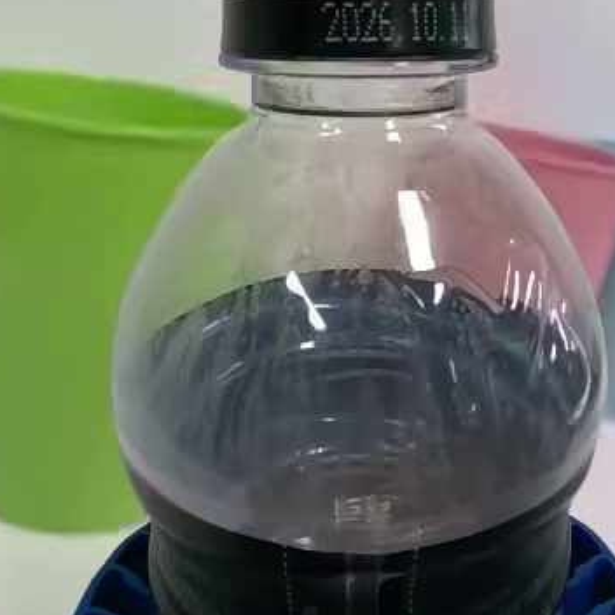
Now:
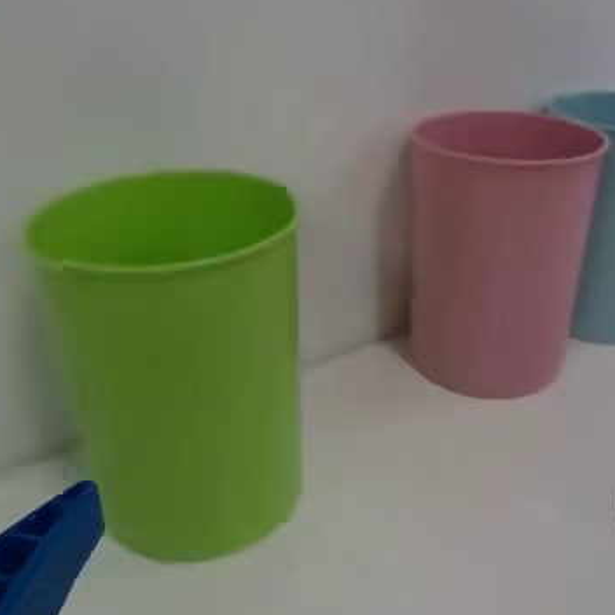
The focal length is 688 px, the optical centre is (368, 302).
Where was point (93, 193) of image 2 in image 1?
[38, 79]
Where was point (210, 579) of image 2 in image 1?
[44, 562]
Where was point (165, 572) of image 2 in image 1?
out of view
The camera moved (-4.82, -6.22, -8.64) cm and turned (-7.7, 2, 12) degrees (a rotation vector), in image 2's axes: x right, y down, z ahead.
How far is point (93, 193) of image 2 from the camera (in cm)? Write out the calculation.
Same point in image 1: (38, 79)
Lens distortion: small
Without the rotation = (38, 79) rotated by (7.7, -2, -12) degrees = (-61, 50)
Disparity in x = -61 − 93 = -154 px
Pixels from centre = -61 − 368 = -429 px
Depth = (focal length × move right − pixels from centre × move ahead) / disparity = (688 × (-4.82) − (-429) × (-8.64)) / (-154) = (-3316.16 − 3706.56) / (-154) = -7022.72 / (-154) = 45.6 cm
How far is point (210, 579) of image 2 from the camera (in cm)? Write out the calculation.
Same point in image 1: (44, 562)
Lens distortion: small
Without the rotation = (44, 562) rotated by (7.7, -2, -12) degrees = (80, 526)
Disparity in x = 80 − 210 = -130 px
Pixels from centre = 80 − 368 = -288 px
Depth = (focal length × move right − pixels from centre × move ahead) / disparity = (688 × (-4.82) − (-288) × (-8.64)) / (-130) = (-3316.16 − 2488.32) / (-130) = -5804.48 / (-130) = 44.6 cm
